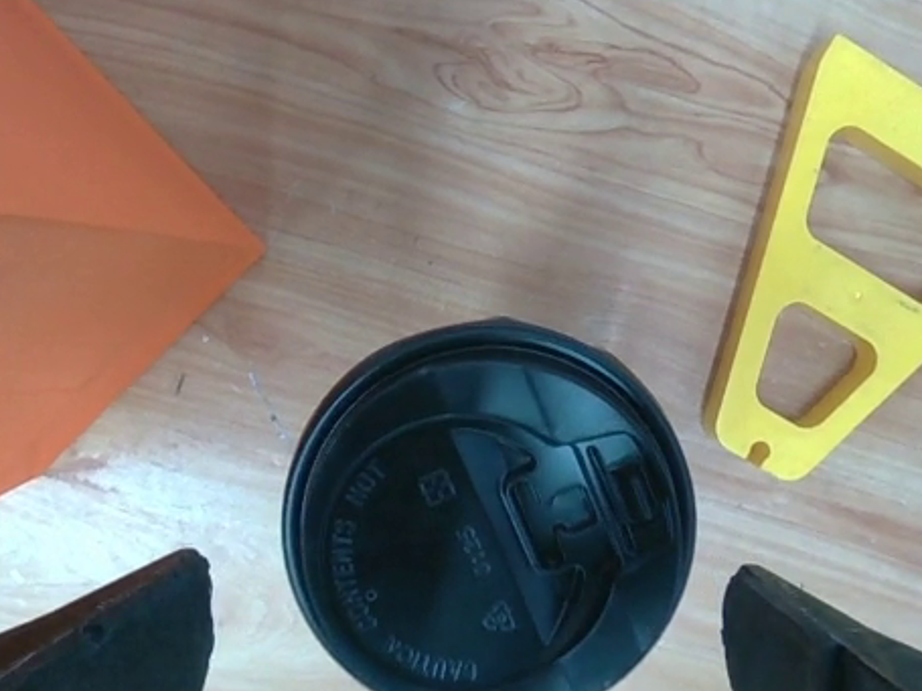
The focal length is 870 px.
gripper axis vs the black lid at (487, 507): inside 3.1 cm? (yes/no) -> yes
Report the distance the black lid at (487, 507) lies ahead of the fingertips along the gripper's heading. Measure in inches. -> 1.0 in from the fingertips.
